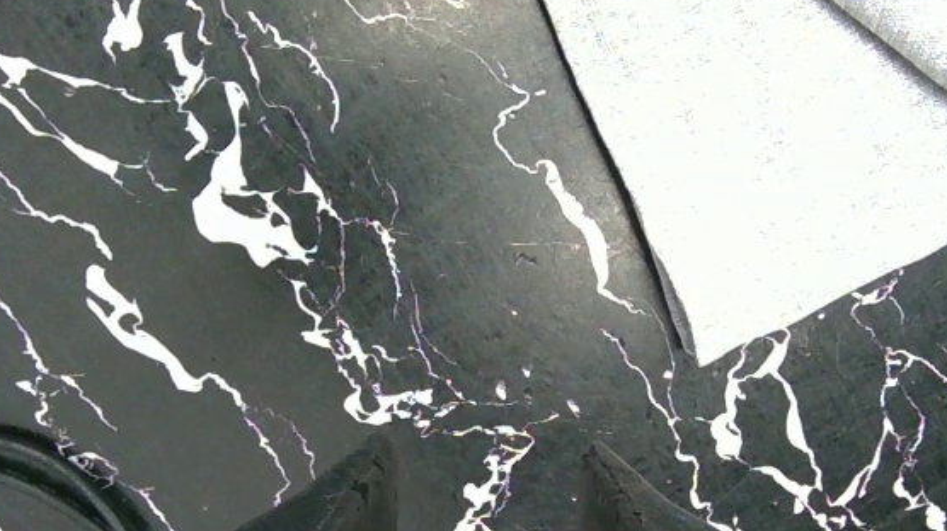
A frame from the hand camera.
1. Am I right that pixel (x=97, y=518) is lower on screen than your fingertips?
yes
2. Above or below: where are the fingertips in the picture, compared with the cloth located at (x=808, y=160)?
below
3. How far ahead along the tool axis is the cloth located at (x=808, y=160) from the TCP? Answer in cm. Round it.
13 cm
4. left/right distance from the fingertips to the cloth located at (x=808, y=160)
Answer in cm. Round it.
right 11 cm
